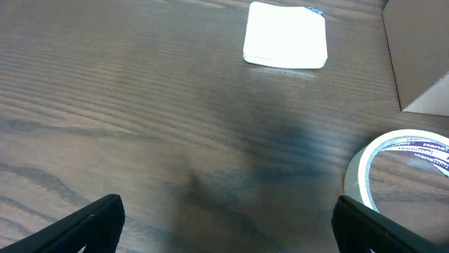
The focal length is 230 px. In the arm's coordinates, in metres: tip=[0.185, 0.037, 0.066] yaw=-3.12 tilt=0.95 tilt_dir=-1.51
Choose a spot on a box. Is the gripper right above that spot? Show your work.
Box: at (415, 17)
Going straight down, the gripper lands at: (230, 224)
Gap right in the image ≈ 0.159 m
Gap up in the image ≈ 0.160 m
Image right, in the arm's axes = (cos(yaw), sin(yaw)) = (cos(-3.12), sin(-3.12)) = (-1.000, -0.022)
Image up, in the arm's axes = (-sin(yaw), cos(yaw)) = (0.022, -1.000)
Move = gap right × image right + gap up × image up = 0.159 × (-1.000, -0.022) + 0.160 × (0.022, -1.000) = (-0.155, -0.163) m
New position = tip + move = (0.185, 0.037) + (-0.155, -0.163) = (0.030, -0.126) m
Distance to move = √((-0.155)² + (-0.163)²) = 0.225 m
Lined up (within 0.02 m)? 0.225 ≥ 0.02, so no
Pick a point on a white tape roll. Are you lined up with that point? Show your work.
White tape roll: at (419, 143)
Going straight down, the gripper lands at: (230, 224)
Gap right in the image ≈ 0.138 m
Gap up in the image ≈ 0.053 m
Image right, in the arm's axes = (cos(yaw), sin(yaw)) = (cos(-3.12), sin(-3.12)) = (-1.000, -0.022)
Image up, in the arm's axes = (-sin(yaw), cos(yaw)) = (0.022, -1.000)
Move = gap right × image right + gap up × image up = 0.138 × (-1.000, -0.022) + 0.053 × (0.022, -1.000) = (-0.137, -0.056) m
New position = tip + move = (0.185, 0.037) + (-0.137, -0.056) = (0.048, -0.019) m
Distance to move = √((-0.137)² + (-0.056)²) = 0.148 m
Lined up (within 0.02 m)? 0.148 ≥ 0.02, so no
